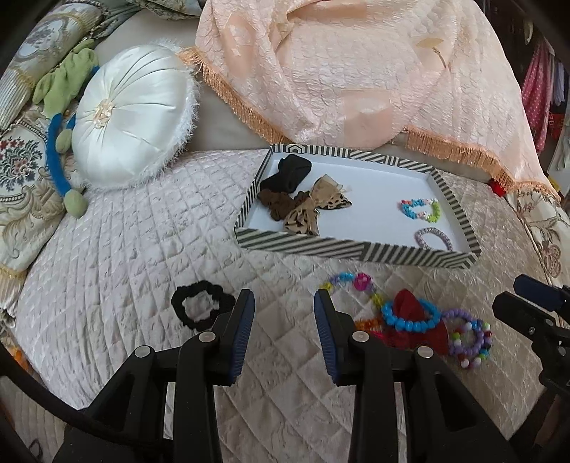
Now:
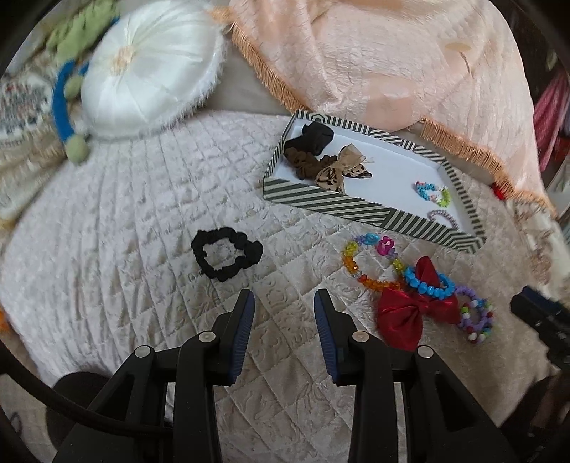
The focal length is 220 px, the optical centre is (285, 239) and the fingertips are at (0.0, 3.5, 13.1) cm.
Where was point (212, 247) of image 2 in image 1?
[193, 299]
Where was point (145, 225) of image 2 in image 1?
[137, 280]
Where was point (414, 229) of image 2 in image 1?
[396, 257]
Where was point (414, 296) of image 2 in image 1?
[391, 334]
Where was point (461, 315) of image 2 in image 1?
[452, 342]
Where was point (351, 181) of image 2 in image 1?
[327, 215]
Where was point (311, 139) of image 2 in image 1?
[284, 176]
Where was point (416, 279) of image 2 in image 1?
[392, 316]
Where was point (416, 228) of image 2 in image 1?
[398, 256]
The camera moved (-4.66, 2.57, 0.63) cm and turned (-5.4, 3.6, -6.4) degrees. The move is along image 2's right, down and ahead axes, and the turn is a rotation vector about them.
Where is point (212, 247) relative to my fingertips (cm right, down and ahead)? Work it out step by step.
In image 1: (193, 299)
Lens distortion: too large to triangulate
Depth by eye ≈ 21.3 cm
Right of the camera ≈ -7.3 cm
Down from the camera ≈ 0.8 cm
Offset = (right, down, depth) − fingertips = (-7.3, 0.8, 21.3) − (0.0, 3.5, 13.1) = (-7.3, -2.7, 8.2) cm
Between the fingers? no
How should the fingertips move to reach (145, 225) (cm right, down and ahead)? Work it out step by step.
In image 1: (137, 280)
Lens distortion: too large to triangulate
Depth by eye ≈ 21.9 cm
Right of the camera ≈ -16.4 cm
Down from the camera ≈ -1.6 cm
Offset = (right, down, depth) − fingertips = (-16.4, -1.6, 21.9) − (0.0, 3.5, 13.1) = (-16.4, -5.1, 8.8) cm
Between the fingers? no
